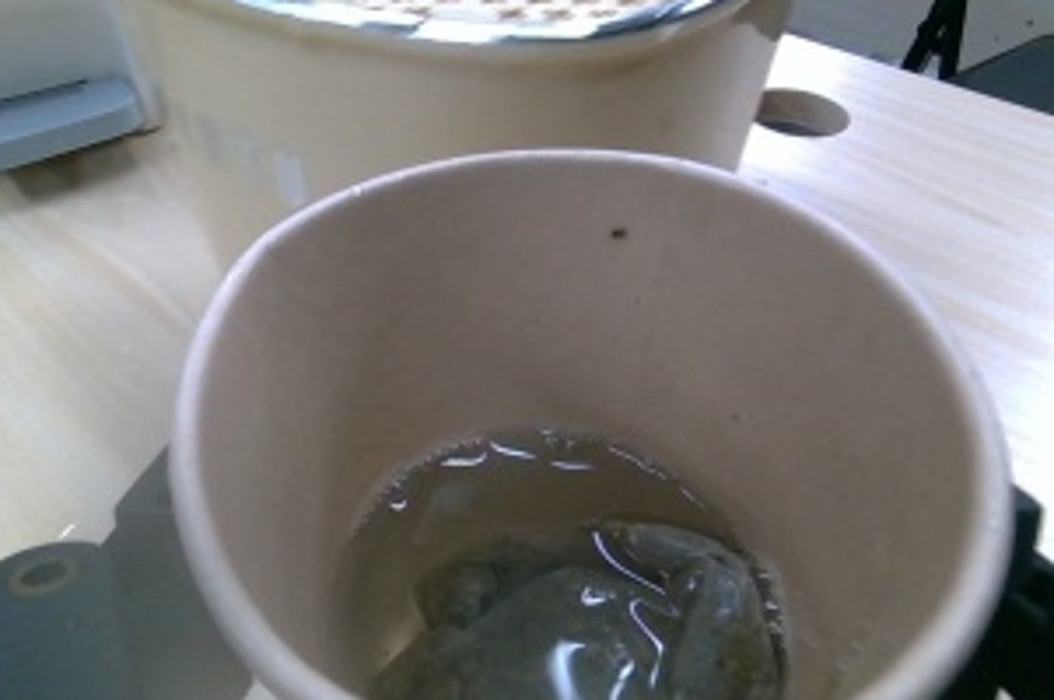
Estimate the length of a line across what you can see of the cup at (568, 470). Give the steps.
Real size ≈ 7.4 cm
Endpoints: (173, 470), (1006, 470)
Size in pixels = 1006 - 173 = 833 px
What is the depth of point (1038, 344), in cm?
25.4
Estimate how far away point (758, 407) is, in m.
0.11
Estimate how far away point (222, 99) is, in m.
0.14
